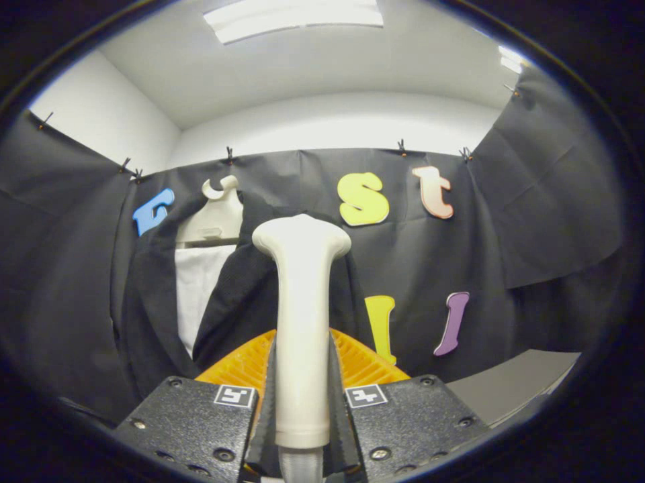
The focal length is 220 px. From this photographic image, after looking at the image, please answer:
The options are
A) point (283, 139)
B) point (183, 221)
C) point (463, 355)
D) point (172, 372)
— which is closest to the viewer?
point (172, 372)

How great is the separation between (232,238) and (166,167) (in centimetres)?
170.3

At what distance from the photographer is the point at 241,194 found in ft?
1.154

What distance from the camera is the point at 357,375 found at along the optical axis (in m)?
0.081

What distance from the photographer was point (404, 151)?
0.903 metres

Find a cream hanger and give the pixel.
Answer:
(216, 215)

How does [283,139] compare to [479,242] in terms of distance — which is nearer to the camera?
[479,242]

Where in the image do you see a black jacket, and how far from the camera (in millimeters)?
(246, 295), 251 millimeters

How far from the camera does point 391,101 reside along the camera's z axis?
1105mm

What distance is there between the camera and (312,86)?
1.239 meters

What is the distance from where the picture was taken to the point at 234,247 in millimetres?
281

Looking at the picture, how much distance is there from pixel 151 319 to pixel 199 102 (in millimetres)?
1958

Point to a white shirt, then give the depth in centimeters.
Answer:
(197, 295), 25.8 centimeters

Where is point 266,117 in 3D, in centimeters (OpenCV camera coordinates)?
(-37.9, -102.9, 126.5)

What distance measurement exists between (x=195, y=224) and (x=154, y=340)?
23.2 cm

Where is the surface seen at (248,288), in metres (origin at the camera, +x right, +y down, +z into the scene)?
(-0.092, 0.068, 0.253)

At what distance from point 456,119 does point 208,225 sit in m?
1.567

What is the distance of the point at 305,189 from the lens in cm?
83.2

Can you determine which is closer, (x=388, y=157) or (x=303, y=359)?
(x=303, y=359)

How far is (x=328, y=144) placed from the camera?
97.6 centimetres

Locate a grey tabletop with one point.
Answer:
[514,383]

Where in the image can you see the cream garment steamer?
[301,302]
